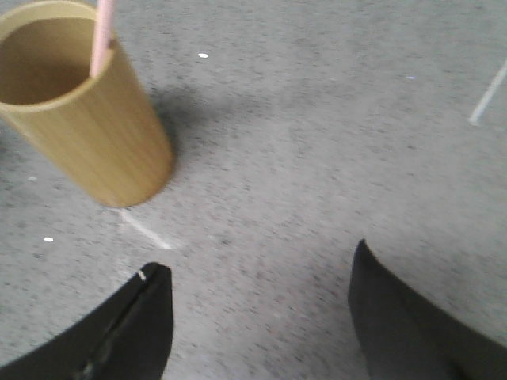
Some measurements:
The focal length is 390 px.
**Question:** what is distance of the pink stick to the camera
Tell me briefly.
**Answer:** 20.2cm.

